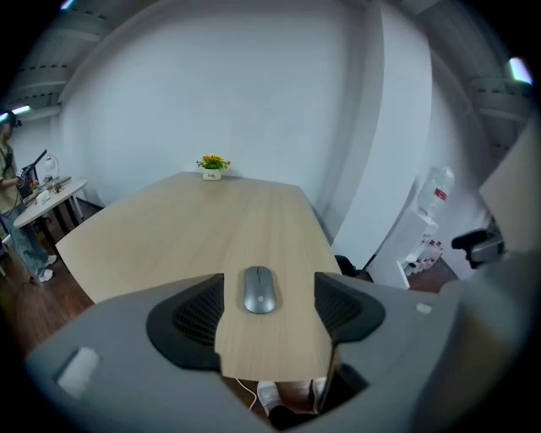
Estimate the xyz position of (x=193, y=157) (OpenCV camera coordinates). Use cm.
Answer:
(-60.5, -45.8, 86.4)

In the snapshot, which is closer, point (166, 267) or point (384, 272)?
point (166, 267)

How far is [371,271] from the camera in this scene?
1.168m

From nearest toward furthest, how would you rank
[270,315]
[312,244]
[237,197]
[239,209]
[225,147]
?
[270,315], [312,244], [239,209], [237,197], [225,147]

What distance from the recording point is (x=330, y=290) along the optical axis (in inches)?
2.49

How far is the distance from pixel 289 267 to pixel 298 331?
0.479 ft

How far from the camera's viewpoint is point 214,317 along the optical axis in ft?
0.228

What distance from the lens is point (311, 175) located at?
94.0cm

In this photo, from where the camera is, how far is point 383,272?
3.288 feet

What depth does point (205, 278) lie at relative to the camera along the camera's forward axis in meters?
0.073

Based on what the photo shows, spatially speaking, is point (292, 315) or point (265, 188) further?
point (265, 188)

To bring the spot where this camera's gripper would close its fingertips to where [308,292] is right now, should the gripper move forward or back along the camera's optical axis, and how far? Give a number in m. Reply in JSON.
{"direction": "forward", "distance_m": 0.139}

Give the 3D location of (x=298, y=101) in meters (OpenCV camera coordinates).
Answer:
(0.186, -0.767, 0.679)

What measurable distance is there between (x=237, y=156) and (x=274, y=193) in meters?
0.424

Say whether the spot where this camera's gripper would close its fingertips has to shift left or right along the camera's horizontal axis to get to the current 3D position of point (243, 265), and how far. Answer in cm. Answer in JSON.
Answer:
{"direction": "left", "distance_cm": 7.4}

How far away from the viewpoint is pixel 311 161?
88.8 centimetres

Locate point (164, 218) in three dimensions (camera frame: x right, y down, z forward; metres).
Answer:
(-0.377, 0.010, 0.375)

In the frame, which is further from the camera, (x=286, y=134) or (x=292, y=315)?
(x=286, y=134)

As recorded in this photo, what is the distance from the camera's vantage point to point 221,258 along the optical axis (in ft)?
0.961

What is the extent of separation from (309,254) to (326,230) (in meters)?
0.825

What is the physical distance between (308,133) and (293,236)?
2.524 ft

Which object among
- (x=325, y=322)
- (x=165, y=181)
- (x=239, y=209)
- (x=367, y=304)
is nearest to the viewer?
(x=367, y=304)

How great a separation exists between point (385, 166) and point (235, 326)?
3.499 feet

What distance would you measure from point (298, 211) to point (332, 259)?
11.25 inches

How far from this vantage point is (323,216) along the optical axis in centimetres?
112.1

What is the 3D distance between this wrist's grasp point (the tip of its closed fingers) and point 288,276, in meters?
0.194

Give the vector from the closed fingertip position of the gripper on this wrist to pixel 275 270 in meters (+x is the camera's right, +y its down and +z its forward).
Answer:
(0.002, 0.076, 0.179)
